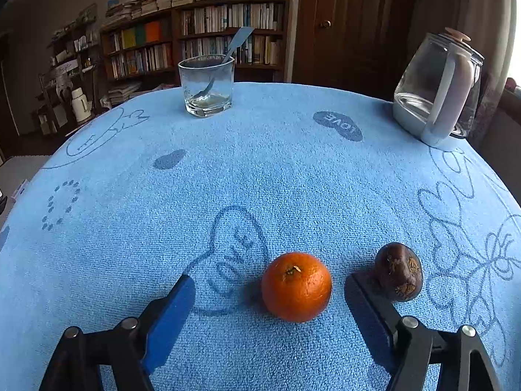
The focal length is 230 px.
Q1. Calling sorted(objects, key=lambda o: o.y) on pixel coordinates with y pointing down, which is last, the orange located at x=297, y=280 or the white handle located at x=448, y=104?
A1. the orange

Q2. Which way in the image would the dark brown fruit located at x=397, y=271 need to slide to cover the spoon located at x=244, y=32, left or right?
A2. left

Q3. Putting the orange located at x=297, y=280 into the spot the dark brown fruit located at x=397, y=271 currently occupies means moving it which way in the image, right or left?
A3. right

Q4. Would the lens need a longer focus distance for the dark brown fruit located at x=397, y=271 than for the spoon located at x=244, y=32?
A4. no

Q5. If the picture were mirrored top-to-bottom, would the white handle located at x=448, y=104 then sit nearer the bottom edge than the spoon located at x=244, y=32?
A5. no

Q6. To slide the white handle located at x=448, y=104 to the horizontal centre of the photo, which way should it move, left or right?
A6. left

